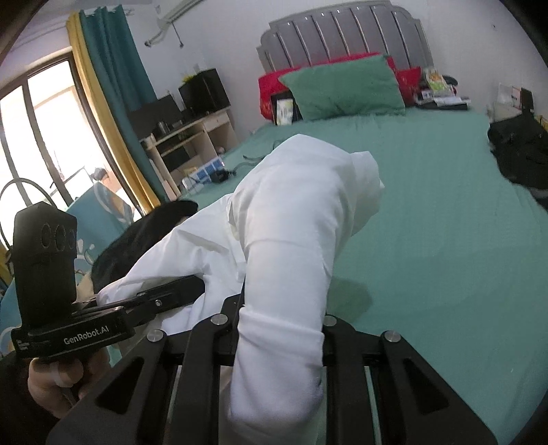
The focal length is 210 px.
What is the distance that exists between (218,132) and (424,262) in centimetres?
197.3

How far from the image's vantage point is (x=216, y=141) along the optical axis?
188.5cm

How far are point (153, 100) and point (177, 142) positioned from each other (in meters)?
0.55

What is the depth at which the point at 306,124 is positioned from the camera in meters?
1.03

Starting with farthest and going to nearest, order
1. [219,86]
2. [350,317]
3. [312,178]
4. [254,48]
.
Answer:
1. [219,86]
2. [254,48]
3. [350,317]
4. [312,178]

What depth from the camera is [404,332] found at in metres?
0.18

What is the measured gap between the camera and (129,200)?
61.82 inches

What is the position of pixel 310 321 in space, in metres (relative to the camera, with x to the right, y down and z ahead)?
(0.013, 0.033, 0.069)

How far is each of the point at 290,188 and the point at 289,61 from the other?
1.82m

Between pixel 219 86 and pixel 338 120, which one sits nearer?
pixel 338 120

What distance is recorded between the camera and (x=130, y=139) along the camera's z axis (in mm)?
1178

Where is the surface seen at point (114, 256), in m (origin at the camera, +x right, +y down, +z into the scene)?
(-0.369, 0.068, 0.385)

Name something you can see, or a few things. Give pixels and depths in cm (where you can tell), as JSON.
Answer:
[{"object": "white garment", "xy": [288, 246], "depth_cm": 8.1}, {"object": "black bag", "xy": [521, 151]}]

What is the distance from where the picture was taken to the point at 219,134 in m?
1.83

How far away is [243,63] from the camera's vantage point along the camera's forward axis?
1444 millimetres

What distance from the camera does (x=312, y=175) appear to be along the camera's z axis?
3.72 inches

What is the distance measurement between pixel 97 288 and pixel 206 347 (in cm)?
40.3

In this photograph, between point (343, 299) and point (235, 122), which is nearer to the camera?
point (343, 299)
